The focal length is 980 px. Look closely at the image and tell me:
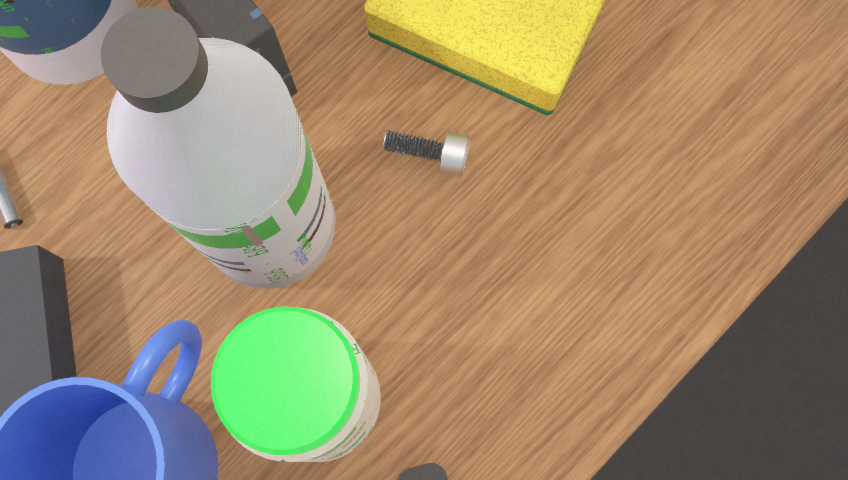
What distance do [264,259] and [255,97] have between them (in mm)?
114

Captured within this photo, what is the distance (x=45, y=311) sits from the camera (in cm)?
47.1

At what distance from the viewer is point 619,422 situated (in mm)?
488

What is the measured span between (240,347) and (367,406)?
63 millimetres

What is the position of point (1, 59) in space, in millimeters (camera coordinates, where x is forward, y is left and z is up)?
(536, 231, 99)

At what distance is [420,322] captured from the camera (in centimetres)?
50.1

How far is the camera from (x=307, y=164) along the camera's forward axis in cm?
40.2

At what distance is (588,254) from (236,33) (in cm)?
20.7

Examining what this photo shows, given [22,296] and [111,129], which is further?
[22,296]

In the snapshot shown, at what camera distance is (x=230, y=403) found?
14.76 inches

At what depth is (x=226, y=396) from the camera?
1.232 feet

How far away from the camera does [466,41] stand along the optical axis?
19.63 inches

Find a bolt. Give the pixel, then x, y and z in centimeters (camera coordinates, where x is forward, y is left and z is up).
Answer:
[428,149], at (50.5, -0.2, 4.7)

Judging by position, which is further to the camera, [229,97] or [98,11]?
[98,11]

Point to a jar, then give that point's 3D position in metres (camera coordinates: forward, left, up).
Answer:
(295, 386), at (0.376, 0.049, -0.056)

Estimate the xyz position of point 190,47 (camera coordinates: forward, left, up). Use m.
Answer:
(0.300, 0.071, 0.059)

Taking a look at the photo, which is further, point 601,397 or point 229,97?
point 601,397

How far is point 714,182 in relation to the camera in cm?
51.5

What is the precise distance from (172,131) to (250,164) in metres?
0.034
